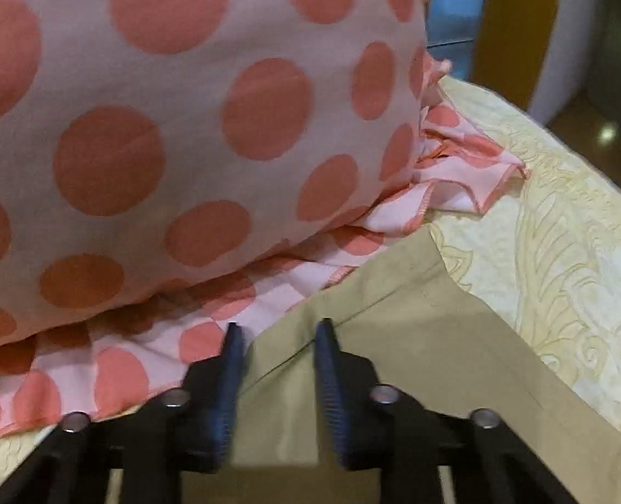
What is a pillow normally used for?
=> It is normally used to support the head while resting or sleeping.
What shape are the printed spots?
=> Round dots
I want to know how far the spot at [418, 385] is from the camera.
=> 4.2 in
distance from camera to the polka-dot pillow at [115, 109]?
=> 2.5 in
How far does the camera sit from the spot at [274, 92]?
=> 3.3 in
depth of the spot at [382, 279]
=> 5.2 in
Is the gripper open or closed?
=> The gripper is open, with a gap between its two fingers.
